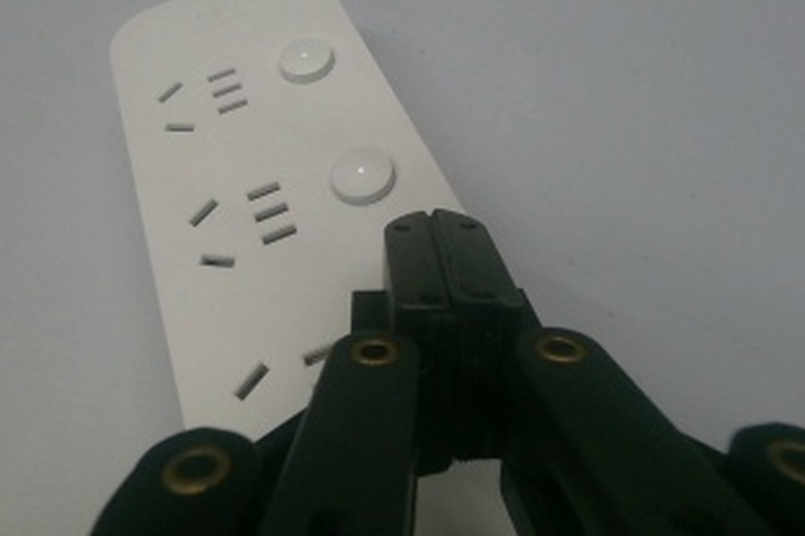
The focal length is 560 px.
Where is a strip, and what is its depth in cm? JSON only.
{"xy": [248, 161], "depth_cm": 13.5}
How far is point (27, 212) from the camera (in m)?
0.172
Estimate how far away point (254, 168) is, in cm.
13.3
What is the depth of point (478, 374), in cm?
7.6
